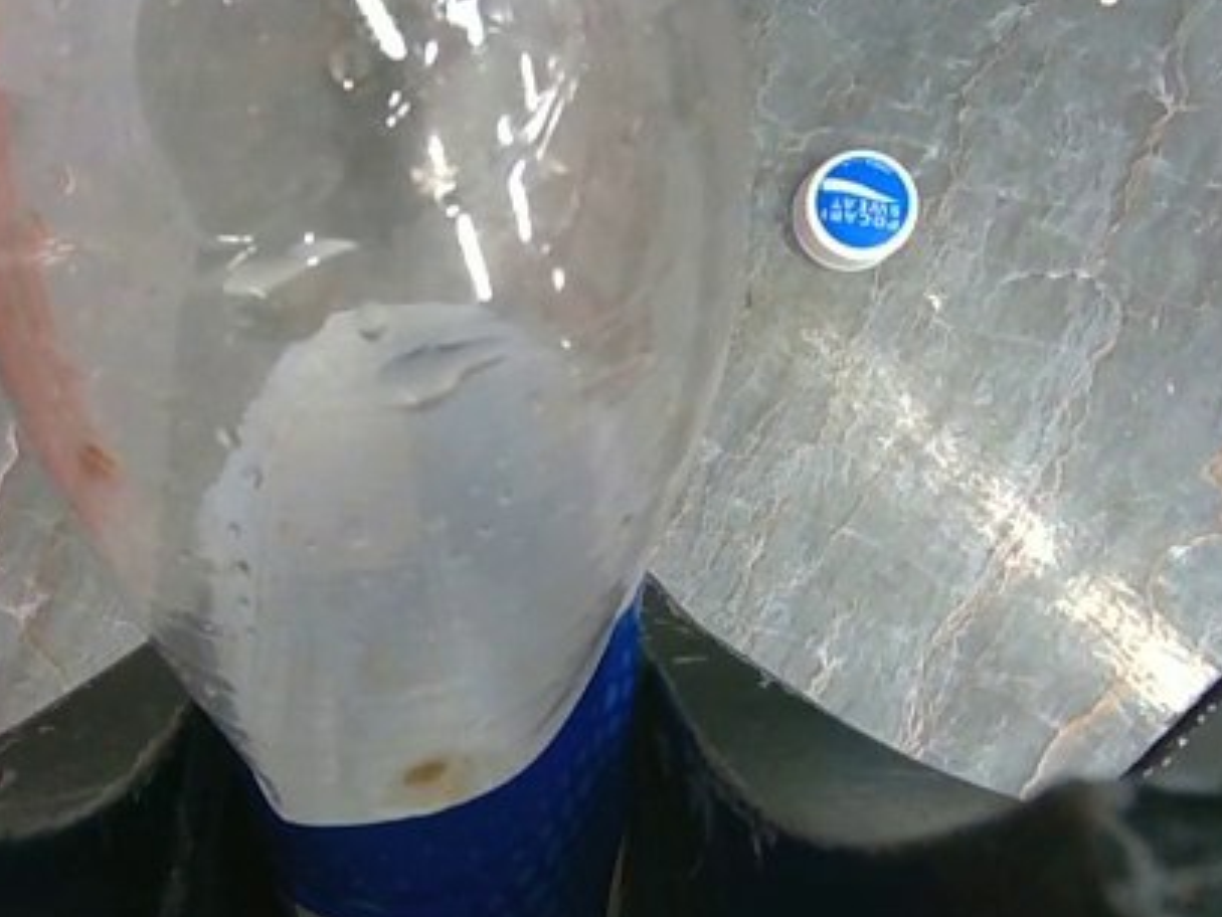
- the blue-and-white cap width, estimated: 3 cm
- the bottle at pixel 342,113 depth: 7 cm
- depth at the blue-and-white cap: 31 cm
